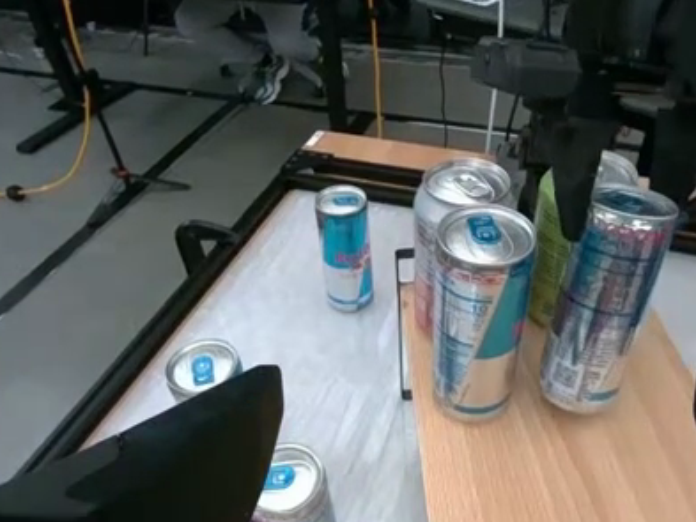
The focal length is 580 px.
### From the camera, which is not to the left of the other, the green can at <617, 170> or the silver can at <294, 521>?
the green can

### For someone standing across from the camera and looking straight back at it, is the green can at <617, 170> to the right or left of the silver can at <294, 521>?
left

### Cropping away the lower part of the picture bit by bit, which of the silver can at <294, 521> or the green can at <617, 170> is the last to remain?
the green can

